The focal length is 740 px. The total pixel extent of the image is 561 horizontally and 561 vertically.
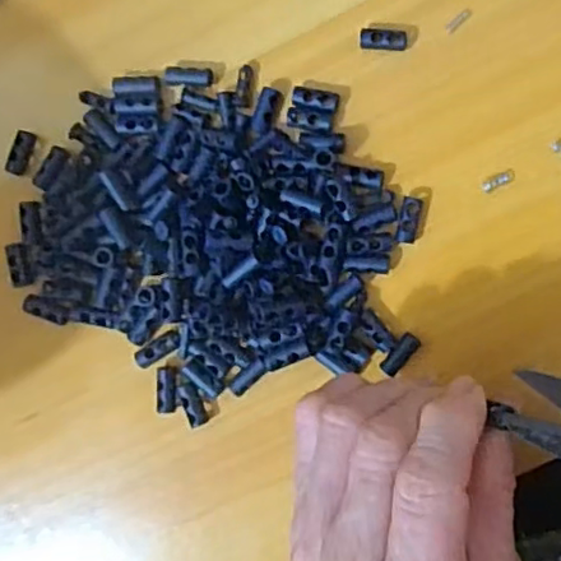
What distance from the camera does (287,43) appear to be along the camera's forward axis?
30.1cm

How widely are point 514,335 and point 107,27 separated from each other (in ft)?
0.688

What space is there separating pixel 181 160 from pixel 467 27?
12.6 cm

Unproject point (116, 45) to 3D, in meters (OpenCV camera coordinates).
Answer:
(-0.066, -0.098, 0.315)

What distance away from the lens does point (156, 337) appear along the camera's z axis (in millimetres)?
317

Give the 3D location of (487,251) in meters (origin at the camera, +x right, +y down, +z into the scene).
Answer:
(0.083, -0.012, 0.288)

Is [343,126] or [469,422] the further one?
[343,126]

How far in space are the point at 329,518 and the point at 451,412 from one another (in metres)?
0.048

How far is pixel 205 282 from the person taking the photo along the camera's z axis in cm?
30.0

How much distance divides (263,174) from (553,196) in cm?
11.5

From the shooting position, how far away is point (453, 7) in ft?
0.928

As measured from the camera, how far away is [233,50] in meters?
0.304

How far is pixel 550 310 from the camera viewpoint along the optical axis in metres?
0.285

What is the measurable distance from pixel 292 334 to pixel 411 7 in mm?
138

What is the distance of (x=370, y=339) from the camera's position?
0.293 metres

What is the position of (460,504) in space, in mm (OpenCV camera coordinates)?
(51, 62, 208)

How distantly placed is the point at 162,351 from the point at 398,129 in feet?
0.430

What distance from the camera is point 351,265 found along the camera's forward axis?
291mm

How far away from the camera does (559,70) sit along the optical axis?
27.5 cm
